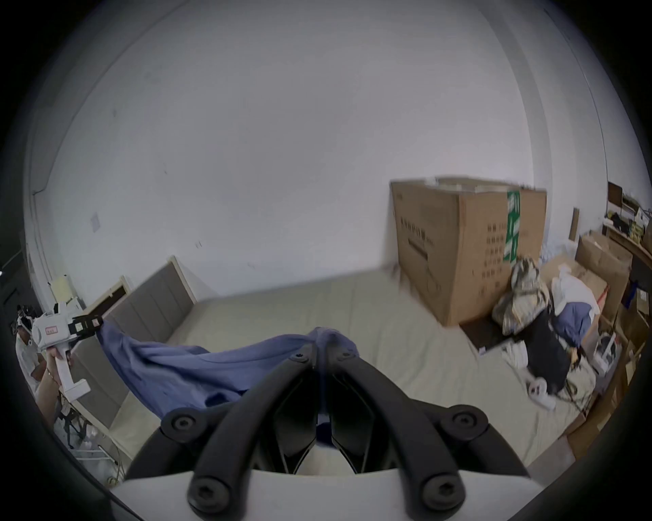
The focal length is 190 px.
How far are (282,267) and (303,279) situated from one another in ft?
0.490

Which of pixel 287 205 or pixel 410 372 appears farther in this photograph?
pixel 287 205

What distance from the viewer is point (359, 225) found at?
1.089 metres

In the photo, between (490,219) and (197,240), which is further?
(197,240)

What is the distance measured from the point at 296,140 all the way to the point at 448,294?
3.267 feet

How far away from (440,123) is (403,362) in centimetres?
128.5

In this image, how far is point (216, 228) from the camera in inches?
40.65

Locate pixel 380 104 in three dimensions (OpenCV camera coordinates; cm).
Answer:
(30.1, -85.8, 80.7)

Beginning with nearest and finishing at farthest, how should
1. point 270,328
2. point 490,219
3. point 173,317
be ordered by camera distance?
point 490,219 → point 270,328 → point 173,317

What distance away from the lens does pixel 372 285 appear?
3.339 ft

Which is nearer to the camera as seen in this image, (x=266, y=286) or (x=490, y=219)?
(x=490, y=219)

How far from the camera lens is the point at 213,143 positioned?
84.1cm

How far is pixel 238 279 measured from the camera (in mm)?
1171

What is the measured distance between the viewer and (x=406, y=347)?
1.963 ft

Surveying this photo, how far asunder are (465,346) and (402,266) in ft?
1.769

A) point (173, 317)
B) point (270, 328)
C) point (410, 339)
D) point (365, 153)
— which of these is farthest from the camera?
point (173, 317)

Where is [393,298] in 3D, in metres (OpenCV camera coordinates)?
(0.322, 0.179, 0.871)

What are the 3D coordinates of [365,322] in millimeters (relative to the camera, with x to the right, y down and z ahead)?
(165, 256, 771)

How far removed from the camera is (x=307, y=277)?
1196 millimetres

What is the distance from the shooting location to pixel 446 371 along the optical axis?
1.518 ft

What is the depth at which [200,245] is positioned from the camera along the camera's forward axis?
106.1 cm

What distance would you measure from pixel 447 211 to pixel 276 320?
0.839 m

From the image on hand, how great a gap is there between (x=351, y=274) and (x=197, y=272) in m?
1.032
